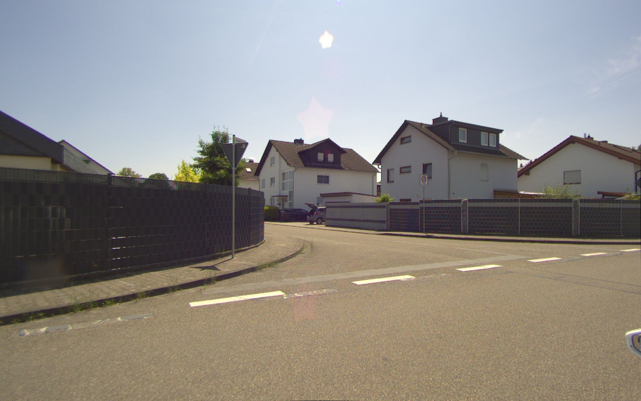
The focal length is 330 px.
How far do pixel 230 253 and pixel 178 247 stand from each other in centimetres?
124

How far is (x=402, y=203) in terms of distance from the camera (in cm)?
2131

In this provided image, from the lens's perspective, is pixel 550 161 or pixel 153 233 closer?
pixel 153 233

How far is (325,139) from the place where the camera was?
141 ft

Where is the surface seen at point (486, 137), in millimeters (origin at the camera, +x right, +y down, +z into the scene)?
(14072, -5397, 28324)

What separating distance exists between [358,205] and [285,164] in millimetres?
19996

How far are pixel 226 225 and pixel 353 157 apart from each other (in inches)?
1524

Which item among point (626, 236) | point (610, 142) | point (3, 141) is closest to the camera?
point (3, 141)

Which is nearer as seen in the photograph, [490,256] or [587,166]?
[490,256]

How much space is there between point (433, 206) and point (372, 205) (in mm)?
4939

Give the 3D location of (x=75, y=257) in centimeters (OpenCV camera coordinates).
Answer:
(-458, 97, 608)

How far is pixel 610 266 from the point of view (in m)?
7.86

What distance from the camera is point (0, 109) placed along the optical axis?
1006 centimetres

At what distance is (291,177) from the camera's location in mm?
40725

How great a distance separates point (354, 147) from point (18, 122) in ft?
144

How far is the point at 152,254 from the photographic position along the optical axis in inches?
287

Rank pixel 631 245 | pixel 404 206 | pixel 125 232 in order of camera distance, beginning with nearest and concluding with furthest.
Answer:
pixel 125 232
pixel 631 245
pixel 404 206

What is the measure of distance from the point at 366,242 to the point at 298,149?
110ft

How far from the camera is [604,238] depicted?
592 inches

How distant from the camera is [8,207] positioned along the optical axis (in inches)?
213

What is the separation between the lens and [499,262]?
813 centimetres

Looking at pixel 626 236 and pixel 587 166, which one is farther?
pixel 587 166

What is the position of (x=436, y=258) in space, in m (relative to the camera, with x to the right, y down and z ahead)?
(2.96, 1.39, 8.57)
